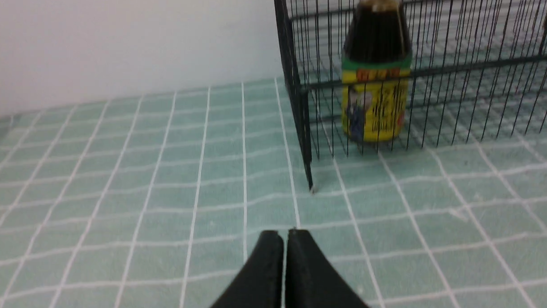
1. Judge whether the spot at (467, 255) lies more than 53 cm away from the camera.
no
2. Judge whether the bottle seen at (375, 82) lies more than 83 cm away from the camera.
no
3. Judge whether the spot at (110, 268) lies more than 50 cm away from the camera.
no
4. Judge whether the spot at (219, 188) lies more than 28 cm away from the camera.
yes
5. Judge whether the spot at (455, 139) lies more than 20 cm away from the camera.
yes
